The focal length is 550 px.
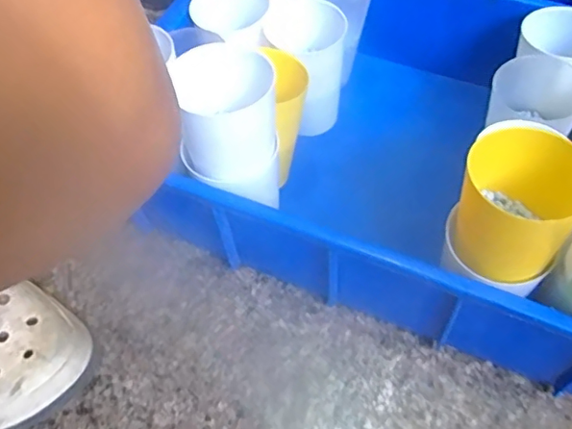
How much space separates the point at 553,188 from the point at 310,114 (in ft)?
0.754

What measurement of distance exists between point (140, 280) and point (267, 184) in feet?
0.450

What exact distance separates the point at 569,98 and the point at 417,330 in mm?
197

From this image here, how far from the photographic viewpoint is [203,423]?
382 mm

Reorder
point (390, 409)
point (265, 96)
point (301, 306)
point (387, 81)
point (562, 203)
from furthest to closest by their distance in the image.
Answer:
point (387, 81) → point (301, 306) → point (390, 409) → point (265, 96) → point (562, 203)

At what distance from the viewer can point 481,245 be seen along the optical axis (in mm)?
294

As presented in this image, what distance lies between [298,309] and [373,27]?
0.279m

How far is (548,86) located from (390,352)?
0.223 m

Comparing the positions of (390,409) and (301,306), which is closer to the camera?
(390,409)

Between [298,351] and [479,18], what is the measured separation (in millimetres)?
305

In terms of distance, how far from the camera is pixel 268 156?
1.199 feet

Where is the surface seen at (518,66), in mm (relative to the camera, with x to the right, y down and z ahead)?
(170, -108, 395)

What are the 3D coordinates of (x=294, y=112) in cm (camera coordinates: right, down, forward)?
(0.6, -7.3, 39.1)

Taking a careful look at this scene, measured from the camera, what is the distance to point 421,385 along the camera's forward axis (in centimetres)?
38.4

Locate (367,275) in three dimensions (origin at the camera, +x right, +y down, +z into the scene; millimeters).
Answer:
(59, 44, 394)

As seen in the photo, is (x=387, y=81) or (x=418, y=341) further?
(x=387, y=81)

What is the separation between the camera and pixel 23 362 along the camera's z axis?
36.4 cm

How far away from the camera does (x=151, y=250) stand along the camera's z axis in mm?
454

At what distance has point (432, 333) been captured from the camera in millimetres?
393

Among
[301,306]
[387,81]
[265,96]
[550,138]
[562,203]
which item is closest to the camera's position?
[562,203]

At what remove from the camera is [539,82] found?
0.388m

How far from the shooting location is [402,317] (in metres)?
0.398

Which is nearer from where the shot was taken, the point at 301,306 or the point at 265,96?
the point at 265,96
